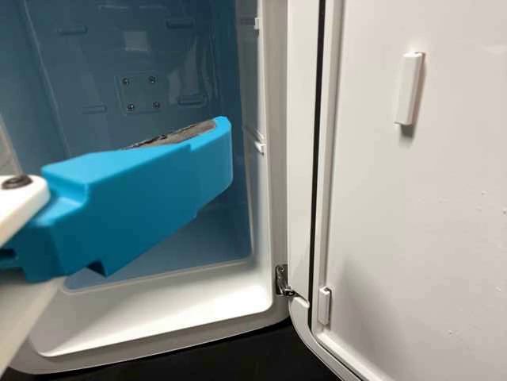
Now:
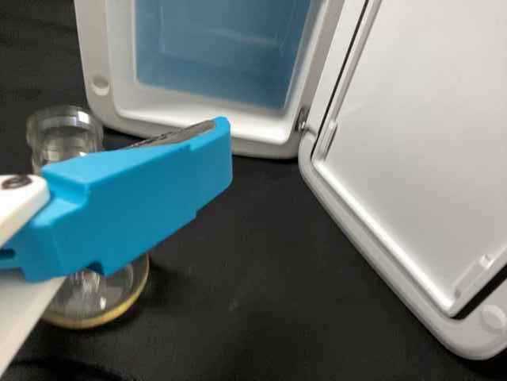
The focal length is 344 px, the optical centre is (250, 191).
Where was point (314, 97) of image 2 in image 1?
[287, 254]
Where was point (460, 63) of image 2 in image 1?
[486, 228]
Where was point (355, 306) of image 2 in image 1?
out of view
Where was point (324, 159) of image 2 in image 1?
[328, 329]
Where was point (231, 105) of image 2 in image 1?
[189, 273]
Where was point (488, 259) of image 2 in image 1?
out of view
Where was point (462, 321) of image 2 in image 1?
out of view
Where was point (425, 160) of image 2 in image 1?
[484, 350]
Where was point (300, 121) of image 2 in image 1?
[280, 281]
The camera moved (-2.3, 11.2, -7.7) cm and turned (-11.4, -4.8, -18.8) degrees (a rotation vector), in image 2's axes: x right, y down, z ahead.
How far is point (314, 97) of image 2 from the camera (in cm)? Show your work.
In image 1: (287, 254)
Lens distortion: small
With the camera's turn undone = (287, 254) rotated by (11.4, 4.8, 18.8) degrees = (304, 199)
Shift in y = 199 − 97 = 102 px
Pixels from centre = 199 − 191 = 8 px
Depth = (focal length × move down − pixels from centre × move ahead) ÷ shift = (344 × 11.2 − 8 × (-7.7)) ÷ 102 = (3852.8 − (-61.6)) ÷ 102 = 3914.4 ÷ 102 = 38.4 cm
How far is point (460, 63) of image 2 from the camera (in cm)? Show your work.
In image 1: (486, 228)
Lens distortion: small
With the camera's turn undone = (486, 228) rotated by (11.4, 4.8, 18.8) degrees = (509, 242)
Shift in y = 242 − 63 = 179 px
Pixels from centre = 242 − 191 = 51 px
Depth = (focal length × move down − pixels from centre × move ahead) ÷ shift = (344 × 11.2 − 51 × (-7.7)) ÷ 179 = (3852.8 − (-392.7)) ÷ 179 = 4245.5 ÷ 179 = 23.7 cm
